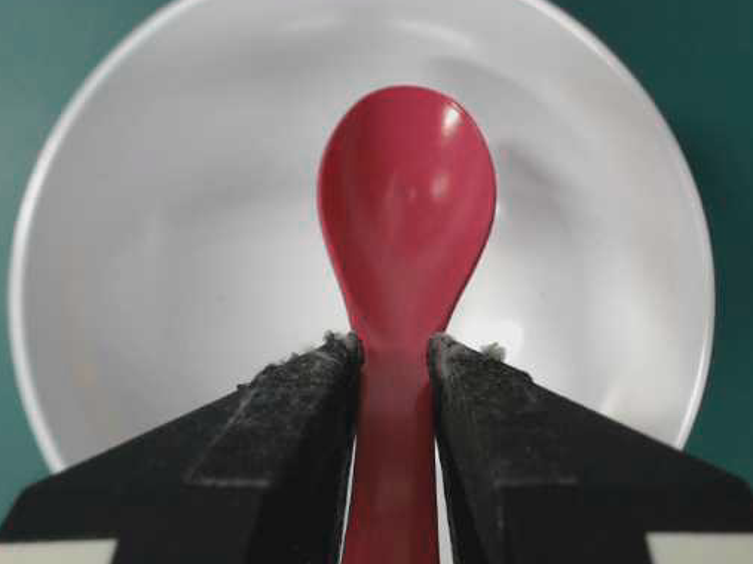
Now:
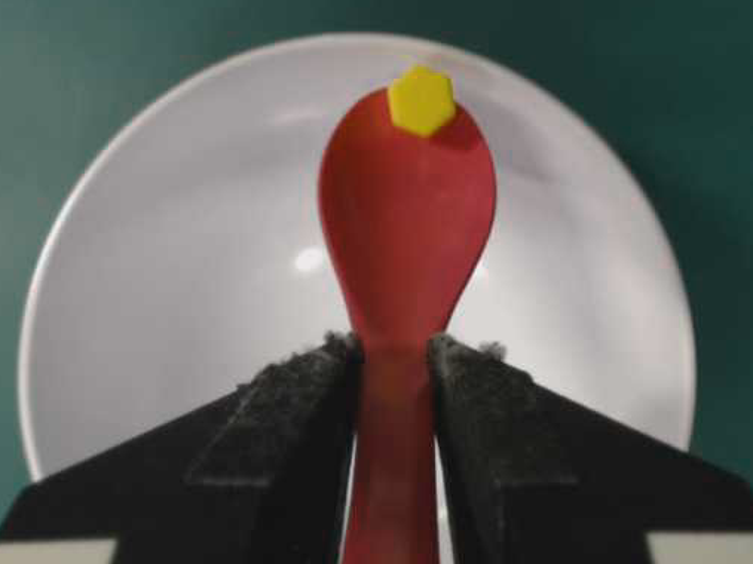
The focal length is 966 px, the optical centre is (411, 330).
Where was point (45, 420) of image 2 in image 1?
[36, 322]
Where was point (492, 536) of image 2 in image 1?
on the gripper
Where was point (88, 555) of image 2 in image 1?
on the gripper
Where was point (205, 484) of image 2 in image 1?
on the gripper
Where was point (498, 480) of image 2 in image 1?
on the gripper
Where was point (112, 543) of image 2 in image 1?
on the gripper
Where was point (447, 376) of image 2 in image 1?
on the gripper
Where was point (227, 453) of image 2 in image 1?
on the gripper
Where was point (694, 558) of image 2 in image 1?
on the gripper
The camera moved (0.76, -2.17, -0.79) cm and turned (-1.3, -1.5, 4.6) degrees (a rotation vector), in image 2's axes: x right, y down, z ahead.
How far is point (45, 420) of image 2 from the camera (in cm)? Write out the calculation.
Same point in image 1: (36, 322)
Lens distortion: small
Corrected for the turn = (36, 322) rotated by (1.3, 1.5, -4.6) degrees = (64, 329)
Parallax in y = 329 - 420 = -91 px
Pixels from centre = 329 - 330 = -1 px
Depth = (focal length * move down - pixels from centre * move ahead) / parallax = (966 * (-2.17) - (-1) * (-0.79)) / (-91) = (-2096.22 - 0.79) / (-91) = -2097.01 / (-91) = 23.0 cm
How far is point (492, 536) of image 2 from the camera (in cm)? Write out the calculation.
Same point in image 1: it moves with the camera, so can't triangulate
Estimated depth: about 9.0 cm
